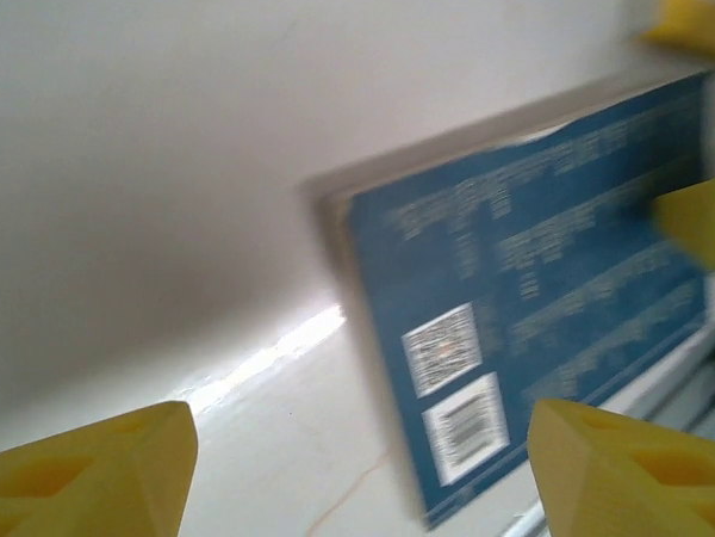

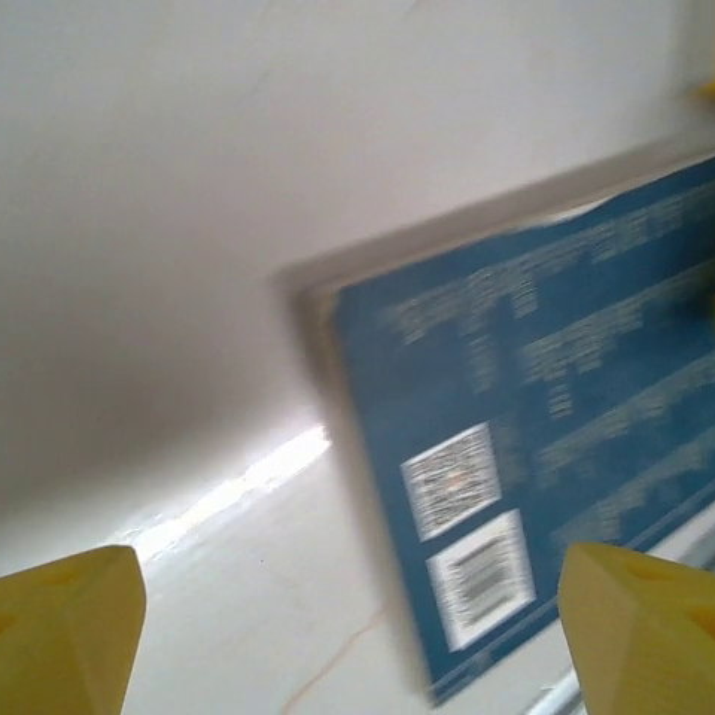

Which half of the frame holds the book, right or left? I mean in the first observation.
right
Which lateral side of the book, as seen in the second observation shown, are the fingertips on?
left
